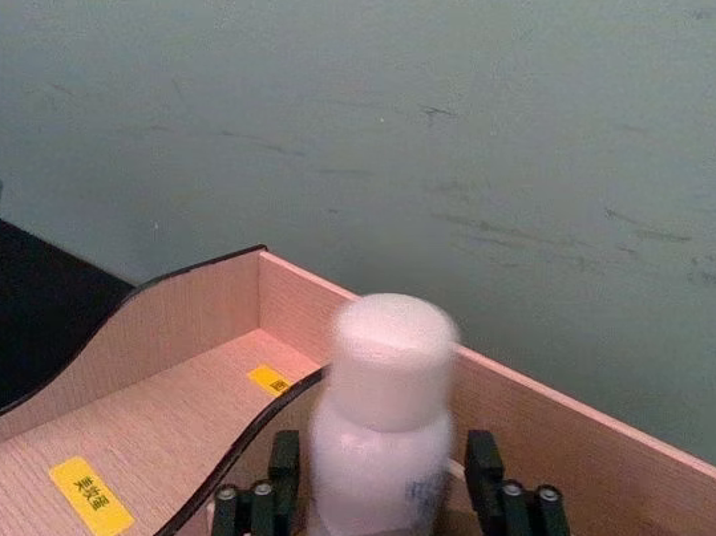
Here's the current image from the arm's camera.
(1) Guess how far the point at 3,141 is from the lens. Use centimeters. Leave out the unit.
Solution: 61.7
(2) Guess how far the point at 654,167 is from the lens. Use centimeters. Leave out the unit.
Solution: 24.9
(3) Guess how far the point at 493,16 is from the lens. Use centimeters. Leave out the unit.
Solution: 26.8
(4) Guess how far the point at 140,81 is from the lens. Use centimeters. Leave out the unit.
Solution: 44.3
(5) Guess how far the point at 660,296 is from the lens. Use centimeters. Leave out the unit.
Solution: 26.5
